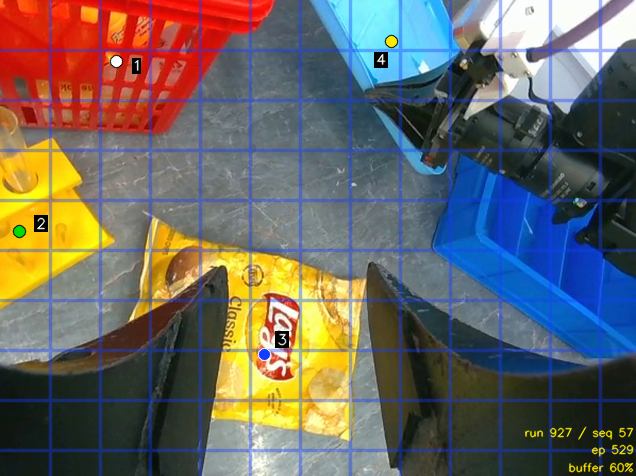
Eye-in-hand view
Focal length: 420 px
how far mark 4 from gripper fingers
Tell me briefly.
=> About 37.9 cm straight-line.
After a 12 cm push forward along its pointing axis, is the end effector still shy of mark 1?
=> Yes.
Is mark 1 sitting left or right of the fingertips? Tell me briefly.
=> Left!
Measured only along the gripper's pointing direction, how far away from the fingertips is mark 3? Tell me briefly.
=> 8.6 cm from the fingertips.
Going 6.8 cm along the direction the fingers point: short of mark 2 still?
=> Yes.
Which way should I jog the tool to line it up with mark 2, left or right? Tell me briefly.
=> Should be left.
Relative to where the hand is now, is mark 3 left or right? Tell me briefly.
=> Left for mark 3.
